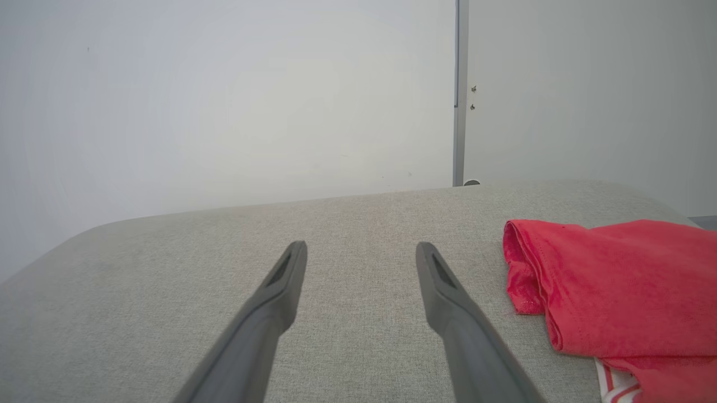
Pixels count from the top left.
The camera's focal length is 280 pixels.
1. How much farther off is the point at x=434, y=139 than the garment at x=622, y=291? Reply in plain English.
It's 43 centimeters deeper.
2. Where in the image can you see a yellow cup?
This photo doesn't show any yellow cup.
